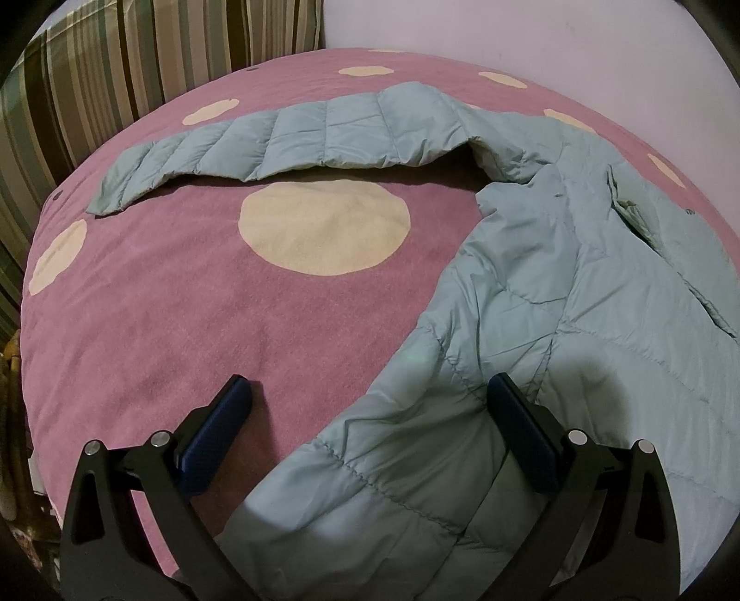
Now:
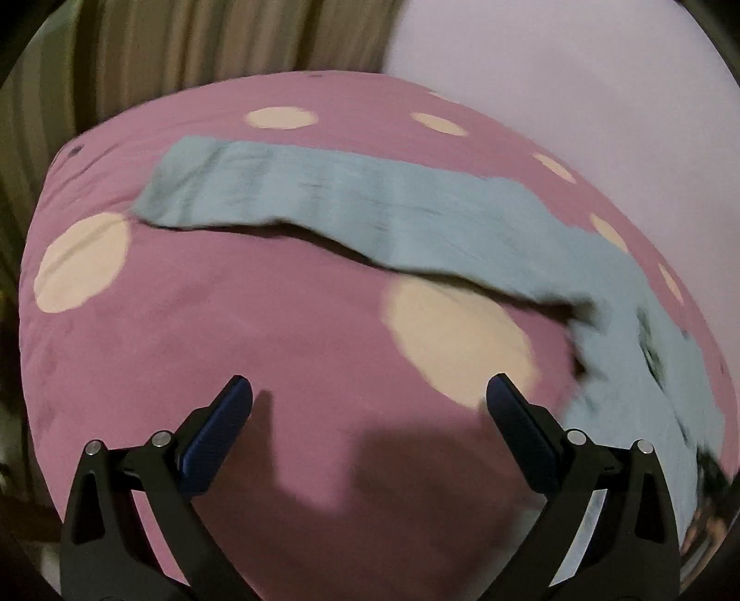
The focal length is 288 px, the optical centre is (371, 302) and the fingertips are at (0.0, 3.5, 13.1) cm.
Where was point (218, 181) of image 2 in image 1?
[142, 168]
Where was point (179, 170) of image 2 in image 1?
[119, 174]
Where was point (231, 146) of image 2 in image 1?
[159, 142]
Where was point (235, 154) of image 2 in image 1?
[159, 146]
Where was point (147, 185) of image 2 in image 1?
[98, 192]
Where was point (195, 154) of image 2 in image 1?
[131, 158]
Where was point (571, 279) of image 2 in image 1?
[456, 131]
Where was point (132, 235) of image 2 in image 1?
[88, 228]
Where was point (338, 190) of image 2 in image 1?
[225, 141]
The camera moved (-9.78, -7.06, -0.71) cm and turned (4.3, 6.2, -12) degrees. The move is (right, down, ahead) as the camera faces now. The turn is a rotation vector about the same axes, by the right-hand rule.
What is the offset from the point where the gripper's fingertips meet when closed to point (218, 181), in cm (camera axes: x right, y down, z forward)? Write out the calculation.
Match in image 1: (142, 168)
Lens distortion: too large to triangulate
Depth ≈ 19.0 cm
Right of the camera ≈ -12.1 cm
Down from the camera ≈ -9.6 cm
From the fingertips = (right, down, depth) − fingertips = (-12.1, -9.6, 19.0) − (0.0, 3.5, 13.1) = (-12.1, -13.1, 5.9) cm
Would the fingertips close on that exact spot? no
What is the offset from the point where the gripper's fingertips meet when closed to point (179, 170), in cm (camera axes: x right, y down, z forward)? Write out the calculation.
Match in image 1: (119, 174)
Lens distortion: too large to triangulate
Depth ≈ 19.0 cm
Right of the camera ≈ -16.8 cm
Down from the camera ≈ -11.5 cm
From the fingertips = (right, down, depth) − fingertips = (-16.8, -11.5, 19.0) − (0.0, 3.5, 13.1) = (-16.8, -15.0, 5.9) cm
Would the fingertips close on that exact spot? no
